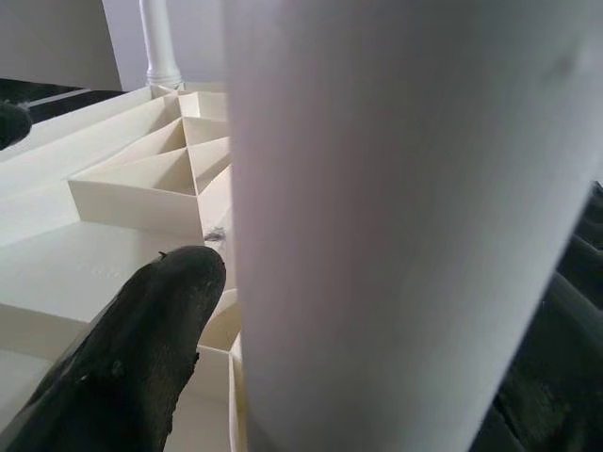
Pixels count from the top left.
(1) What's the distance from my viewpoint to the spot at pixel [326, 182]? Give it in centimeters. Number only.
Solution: 6.0
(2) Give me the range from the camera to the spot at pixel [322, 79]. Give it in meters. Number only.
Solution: 0.060
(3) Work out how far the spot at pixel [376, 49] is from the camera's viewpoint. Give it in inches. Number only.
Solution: 2.1
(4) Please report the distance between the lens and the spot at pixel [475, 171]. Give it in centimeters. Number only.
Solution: 5.4
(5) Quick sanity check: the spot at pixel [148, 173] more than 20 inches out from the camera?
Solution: No
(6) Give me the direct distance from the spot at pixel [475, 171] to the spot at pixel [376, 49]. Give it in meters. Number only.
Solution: 0.022
